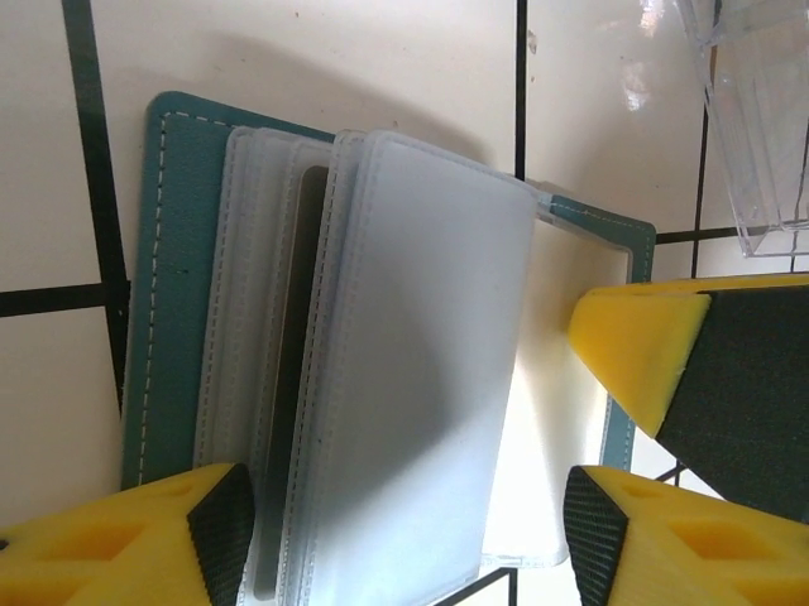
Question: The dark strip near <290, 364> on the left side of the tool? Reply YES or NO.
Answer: YES.

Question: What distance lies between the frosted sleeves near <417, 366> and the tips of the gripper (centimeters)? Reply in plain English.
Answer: Right now, the frosted sleeves near <417, 366> is 2 cm from the gripper tips.

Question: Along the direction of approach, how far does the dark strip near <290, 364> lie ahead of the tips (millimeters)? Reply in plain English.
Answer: Only counting the approach direction, the dark strip near <290, 364> is forward of the fingertip plane by 13 mm.

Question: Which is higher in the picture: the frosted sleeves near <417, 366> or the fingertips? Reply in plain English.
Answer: In the picture, the frosted sleeves near <417, 366> appears higher than the fingertips.

